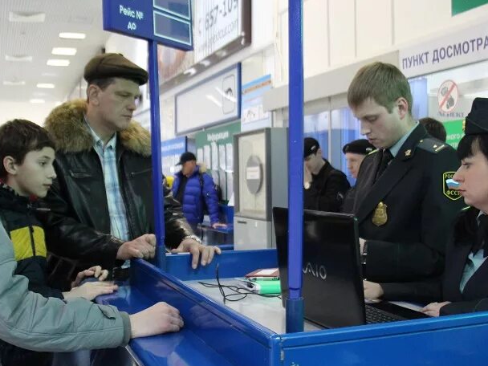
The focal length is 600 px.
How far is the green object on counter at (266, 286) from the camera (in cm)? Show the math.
Endpoints: (253, 287), (280, 287)
Physical size ≈ 8.1 cm
Size in the image = 280 − 253 = 27 px
Distance = focal length × physical size ÷ size in the image = 600 × 8.1 ÷ 27 = 180.0 cm
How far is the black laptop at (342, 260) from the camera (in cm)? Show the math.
Endpoints: (273, 209), (424, 316)
Physical size ≈ 41.1 cm
Size in the image = √((424 − 273)² + (316 − 209)²) = 185 px
Distance = focal length × physical size ÷ size in the image = 600 × 41.1 ÷ 185 = 133.3 cm
